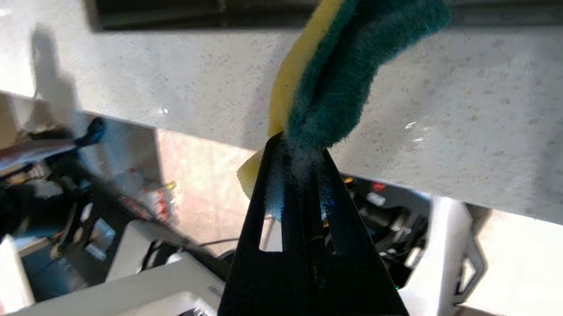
Query: Estimate how far from the lens the surface at [476, 175] is.
Result: I'd say 21.5 cm.
Query: How much distance separates the camera from the surface at [175, 279]?
Result: The surface at [175, 279] sits about 40.6 cm away.
Query: Give me the direct distance from the surface at [456, 58] to the surface at [378, 127].
Result: Somewhere around 6.2 cm.
Query: Along the viewing direction, how far away is the surface at [118, 5]?
Result: About 41.6 cm.
Query: I want the depth gap: how far behind the surface at [523, 61] is the surface at [152, 226]?
Result: 32.0 cm.
